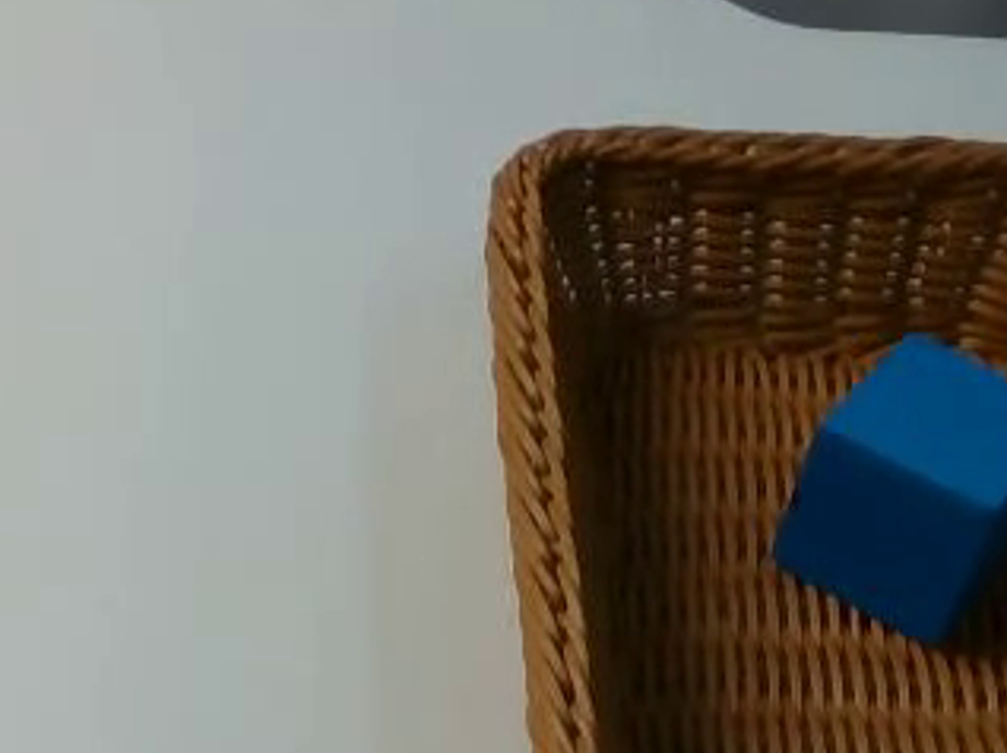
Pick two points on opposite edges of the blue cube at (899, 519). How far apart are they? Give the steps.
True span ~ 7.0 cm
Edge pixels: (857, 605), (979, 362)
Span in the image = sqrt((979 - 857)**2 + (605 - 362)**2) = 272 px
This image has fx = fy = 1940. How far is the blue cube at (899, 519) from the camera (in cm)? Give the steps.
Depth = focal length * true span / span in the image = 1940 * 7.0 / 272 = 49.9 cm
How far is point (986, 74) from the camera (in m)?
0.73
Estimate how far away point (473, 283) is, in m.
0.64
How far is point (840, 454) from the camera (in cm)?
49.9
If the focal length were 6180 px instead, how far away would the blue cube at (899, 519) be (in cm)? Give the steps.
Depth = focal length * true span / span in the image = 6180 * 7.0 / 272 = 159.0 cm
